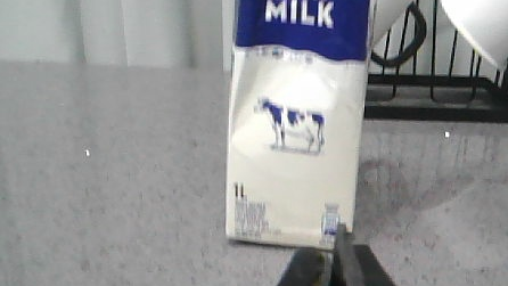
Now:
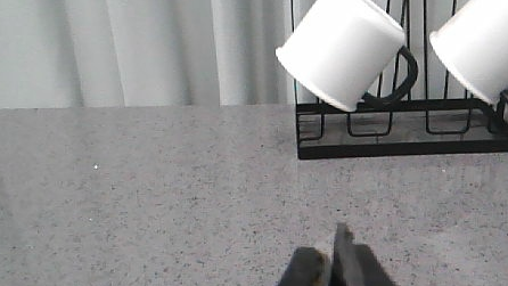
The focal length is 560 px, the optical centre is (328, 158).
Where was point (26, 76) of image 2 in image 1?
[29, 27]
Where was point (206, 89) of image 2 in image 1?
[210, 53]
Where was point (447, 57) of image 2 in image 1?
[457, 17]
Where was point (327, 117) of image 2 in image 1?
hidden
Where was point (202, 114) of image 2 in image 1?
[204, 75]
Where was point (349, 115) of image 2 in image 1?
hidden
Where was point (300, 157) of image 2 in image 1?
hidden
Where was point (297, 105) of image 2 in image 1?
hidden
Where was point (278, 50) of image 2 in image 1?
out of view
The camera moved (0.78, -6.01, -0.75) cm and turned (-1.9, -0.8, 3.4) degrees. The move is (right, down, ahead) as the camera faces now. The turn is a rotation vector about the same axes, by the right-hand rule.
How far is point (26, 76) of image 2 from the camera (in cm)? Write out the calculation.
Same point in image 1: (29, 27)
Lens distortion: small
Without the rotation = (29, 27) rotated by (1.9, 0.8, -3.4) degrees = (29, 26)
Disparity in y = 26 - 76 = -50 px
Pixels from centre = 26 - 158 = -132 px
Depth = (focal length × move down - pixels from centre × move ahead) / disparity = (560 × (-6.01) - (-132) × (-0.75)) / (-50) = (-3365.6 - 99) / (-50) = -3464.6 / (-50) = 69.3 cm
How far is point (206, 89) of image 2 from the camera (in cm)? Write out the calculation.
Same point in image 1: (210, 53)
Lens distortion: small
Without the rotation = (210, 53) rotated by (1.9, 0.8, -3.4) degrees = (211, 41)
Disparity in y = 41 - 89 = -48 px
Pixels from centre = 41 - 158 = -117 px
Depth = (focal length × move down - pixels from centre × move ahead) / disparity = (560 × (-6.01) - (-117) × (-0.75)) / (-48) = (-3365.6 - 87.75) / (-48) = -3453.35 / (-48) = 71.9 cm
